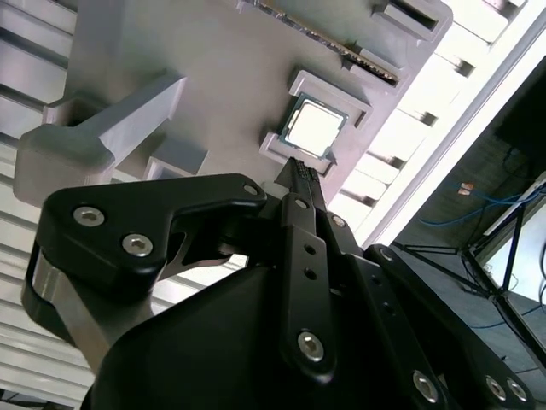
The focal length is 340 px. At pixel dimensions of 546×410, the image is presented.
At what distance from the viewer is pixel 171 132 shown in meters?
0.25

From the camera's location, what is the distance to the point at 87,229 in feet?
0.23

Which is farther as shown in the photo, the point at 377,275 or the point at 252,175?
the point at 252,175

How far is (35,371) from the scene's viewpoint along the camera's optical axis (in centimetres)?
42.1

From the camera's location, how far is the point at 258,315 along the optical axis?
75 millimetres

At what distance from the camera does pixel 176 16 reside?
214 millimetres

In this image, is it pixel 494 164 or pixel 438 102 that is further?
pixel 494 164

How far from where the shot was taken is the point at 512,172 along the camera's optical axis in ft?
3.88

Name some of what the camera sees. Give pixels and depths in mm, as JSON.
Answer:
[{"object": "cpu", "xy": [314, 127], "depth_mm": 234}]

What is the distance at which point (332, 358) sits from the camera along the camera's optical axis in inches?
2.51

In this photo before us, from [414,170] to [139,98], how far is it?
20.9 cm

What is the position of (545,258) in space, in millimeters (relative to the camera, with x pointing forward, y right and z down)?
(1199, 982, 198)

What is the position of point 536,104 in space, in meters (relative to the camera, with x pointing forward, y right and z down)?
(1.036, 0.819, -0.306)

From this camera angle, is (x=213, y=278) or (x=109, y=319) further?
(x=213, y=278)

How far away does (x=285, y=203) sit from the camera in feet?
0.40

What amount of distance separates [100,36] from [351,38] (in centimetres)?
16.6

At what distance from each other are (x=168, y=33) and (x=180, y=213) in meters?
0.18

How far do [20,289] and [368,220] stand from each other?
0.36m
